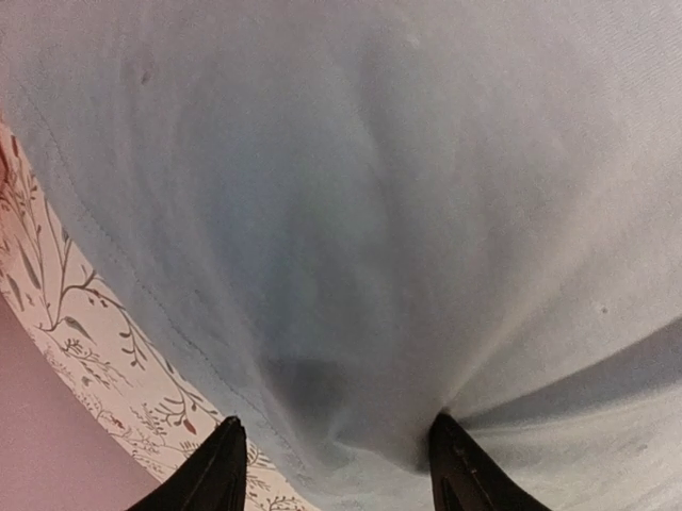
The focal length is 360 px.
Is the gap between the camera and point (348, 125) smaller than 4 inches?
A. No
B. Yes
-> B
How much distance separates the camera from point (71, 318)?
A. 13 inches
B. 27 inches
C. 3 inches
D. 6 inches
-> D
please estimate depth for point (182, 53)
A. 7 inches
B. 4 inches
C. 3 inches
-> C
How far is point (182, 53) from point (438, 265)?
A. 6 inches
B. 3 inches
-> B
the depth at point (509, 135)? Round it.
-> 2 inches
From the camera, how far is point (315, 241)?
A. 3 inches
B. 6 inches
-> A
